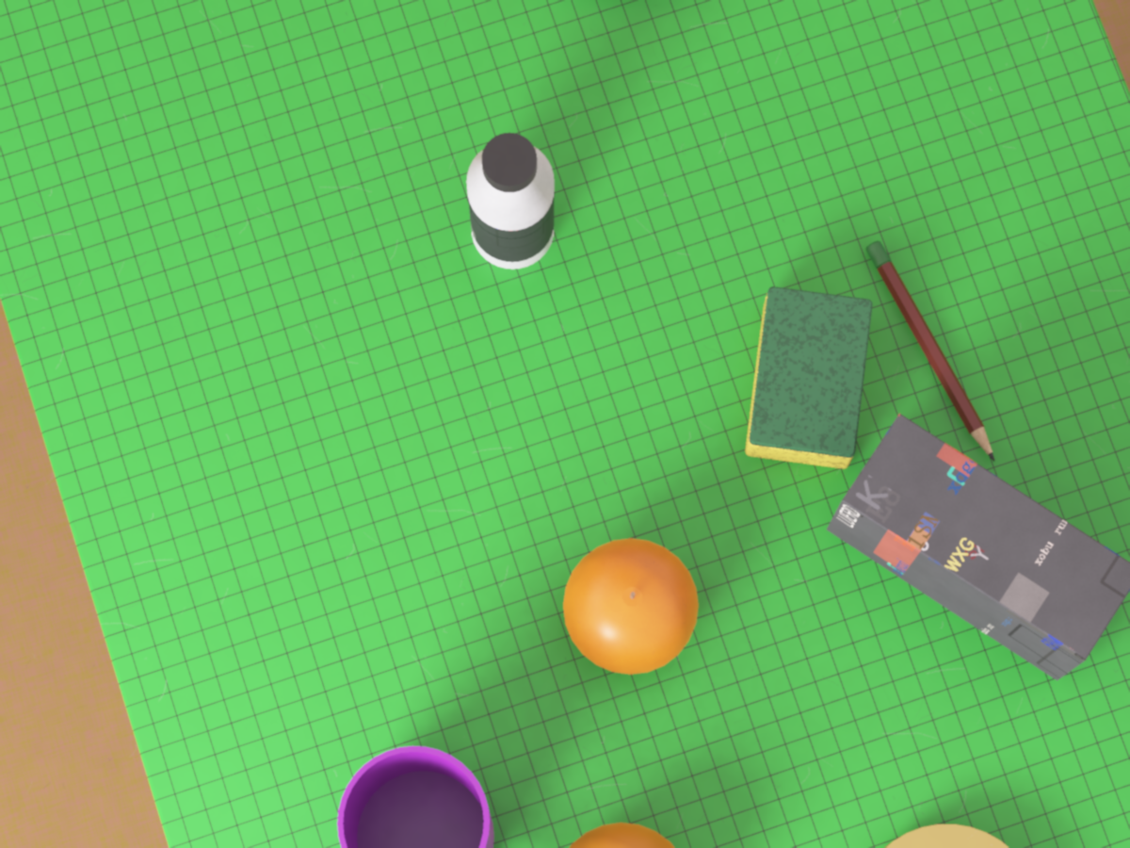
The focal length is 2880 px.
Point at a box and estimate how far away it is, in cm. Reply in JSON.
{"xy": [982, 549], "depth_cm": 155.1}
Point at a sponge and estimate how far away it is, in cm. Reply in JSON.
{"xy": [809, 377], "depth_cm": 162.6}
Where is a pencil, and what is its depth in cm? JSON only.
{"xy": [928, 345], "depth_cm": 165.9}
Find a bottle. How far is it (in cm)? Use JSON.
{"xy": [511, 202], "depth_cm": 156.9}
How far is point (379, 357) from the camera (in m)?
1.666
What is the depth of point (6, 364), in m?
2.372
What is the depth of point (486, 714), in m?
1.623
